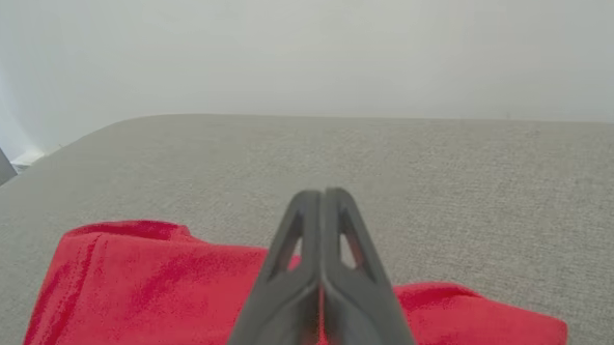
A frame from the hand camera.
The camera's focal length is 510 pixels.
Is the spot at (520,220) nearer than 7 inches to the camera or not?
no

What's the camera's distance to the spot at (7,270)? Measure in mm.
378 millimetres

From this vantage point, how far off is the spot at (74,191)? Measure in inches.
18.8 inches

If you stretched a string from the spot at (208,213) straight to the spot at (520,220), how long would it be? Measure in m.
0.201 metres

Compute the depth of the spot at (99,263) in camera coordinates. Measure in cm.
23.4 centimetres

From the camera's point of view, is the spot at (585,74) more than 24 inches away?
no

